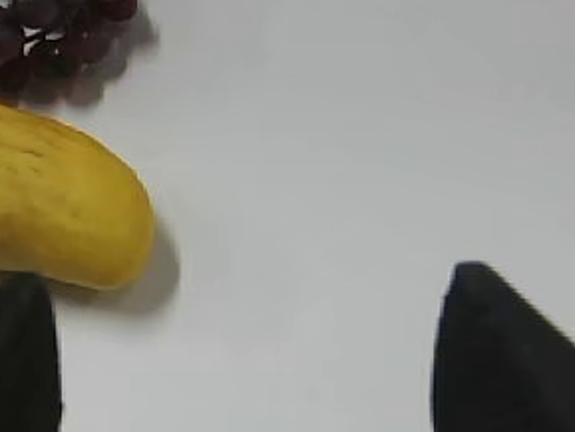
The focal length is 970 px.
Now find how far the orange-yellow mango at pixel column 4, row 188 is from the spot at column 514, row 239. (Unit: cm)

19.4 centimeters or so.

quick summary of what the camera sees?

A yellow fruit and a bunch of dark red grapes sit at the left on a white surface, with two dark gripper fingers at the bottom corners.

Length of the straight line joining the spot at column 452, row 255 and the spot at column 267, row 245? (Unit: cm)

Looks like 7.2 centimeters.

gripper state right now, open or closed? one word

Open

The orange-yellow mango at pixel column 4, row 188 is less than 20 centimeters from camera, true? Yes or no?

No.

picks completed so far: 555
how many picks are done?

555 picks

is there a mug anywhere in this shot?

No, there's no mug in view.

